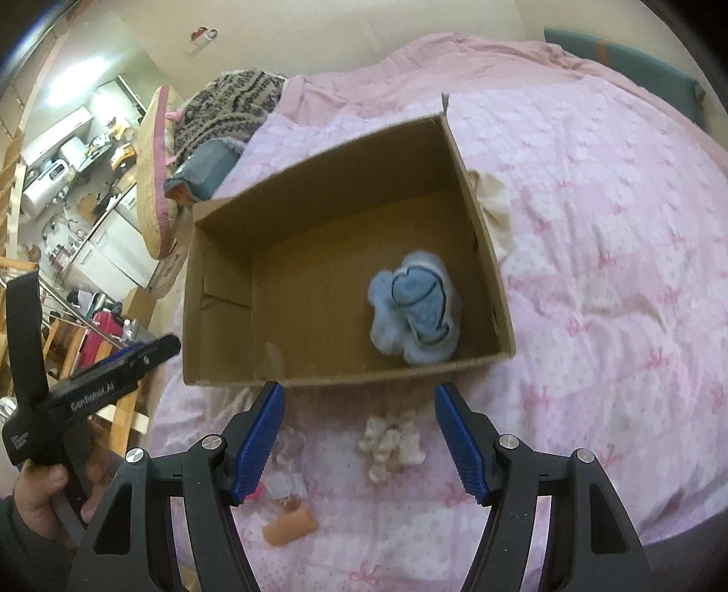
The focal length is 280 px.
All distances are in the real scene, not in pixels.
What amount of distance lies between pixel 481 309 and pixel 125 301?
2.552 metres

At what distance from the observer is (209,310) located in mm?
281

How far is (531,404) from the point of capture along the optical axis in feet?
0.569

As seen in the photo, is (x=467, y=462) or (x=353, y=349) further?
(x=353, y=349)

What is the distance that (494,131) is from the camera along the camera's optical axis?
15.89 inches

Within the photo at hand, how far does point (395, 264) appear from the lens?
0.906 feet

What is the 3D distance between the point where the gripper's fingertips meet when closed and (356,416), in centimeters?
12.4

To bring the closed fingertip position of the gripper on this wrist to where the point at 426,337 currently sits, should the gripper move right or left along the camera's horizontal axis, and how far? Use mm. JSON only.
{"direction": "right", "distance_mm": 47}

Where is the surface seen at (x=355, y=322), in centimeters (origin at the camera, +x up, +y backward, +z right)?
(-0.7, -28.2, -0.6)

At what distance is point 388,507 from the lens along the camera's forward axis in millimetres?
181

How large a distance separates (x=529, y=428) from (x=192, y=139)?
3.173 ft

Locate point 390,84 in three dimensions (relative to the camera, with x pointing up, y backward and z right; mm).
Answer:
(999, -904, 125)

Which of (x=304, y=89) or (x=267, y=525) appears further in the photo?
(x=304, y=89)

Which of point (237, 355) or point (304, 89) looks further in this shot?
point (304, 89)

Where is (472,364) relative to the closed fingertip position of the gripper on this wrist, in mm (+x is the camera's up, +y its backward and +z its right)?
(10, -15, 59)

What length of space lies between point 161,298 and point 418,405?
2.353 m

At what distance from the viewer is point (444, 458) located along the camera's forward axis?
0.187 m

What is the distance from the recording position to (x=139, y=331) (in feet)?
4.248

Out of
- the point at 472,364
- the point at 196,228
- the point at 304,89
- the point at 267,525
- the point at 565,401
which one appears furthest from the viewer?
the point at 304,89

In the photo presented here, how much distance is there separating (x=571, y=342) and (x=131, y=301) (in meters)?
2.466

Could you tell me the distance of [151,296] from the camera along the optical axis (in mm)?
1874

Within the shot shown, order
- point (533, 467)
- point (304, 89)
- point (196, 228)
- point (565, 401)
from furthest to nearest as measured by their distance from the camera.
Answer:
point (304, 89)
point (196, 228)
point (565, 401)
point (533, 467)

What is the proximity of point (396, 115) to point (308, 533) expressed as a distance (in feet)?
3.043

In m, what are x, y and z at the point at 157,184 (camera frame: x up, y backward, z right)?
(0.410, -0.628, -0.638)

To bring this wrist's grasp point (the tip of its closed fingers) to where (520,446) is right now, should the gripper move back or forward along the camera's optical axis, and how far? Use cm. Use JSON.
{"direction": "back", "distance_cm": 6.0}

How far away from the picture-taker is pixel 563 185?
0.274m

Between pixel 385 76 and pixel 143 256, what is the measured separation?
8.557 ft
